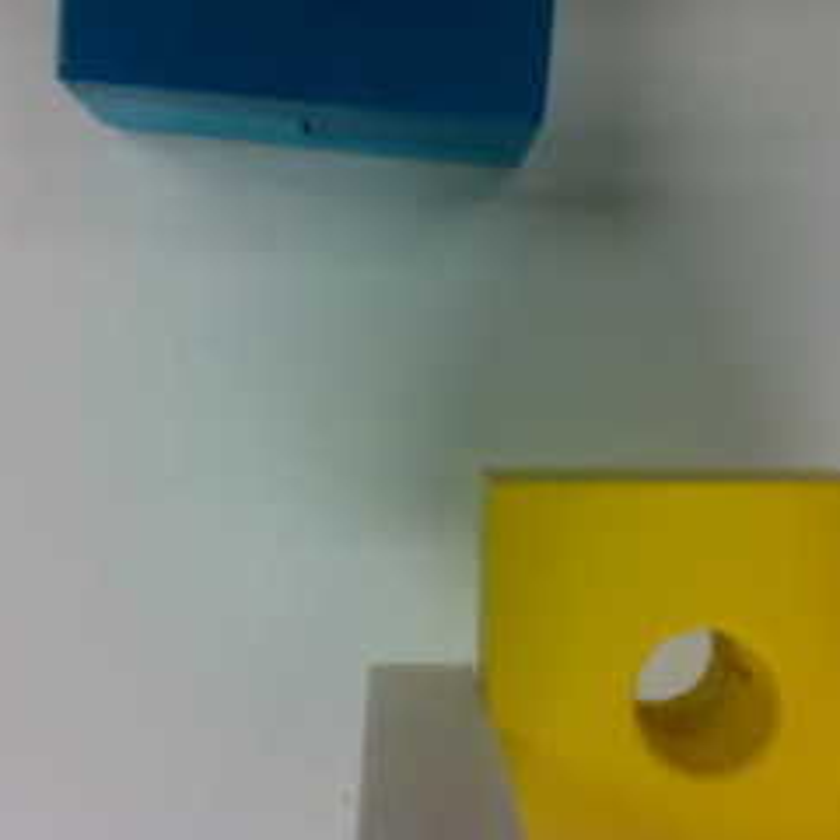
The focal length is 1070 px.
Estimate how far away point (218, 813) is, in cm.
17.8
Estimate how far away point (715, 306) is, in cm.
18.0
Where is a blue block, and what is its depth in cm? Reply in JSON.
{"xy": [306, 71], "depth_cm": 14.8}
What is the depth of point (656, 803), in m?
0.11
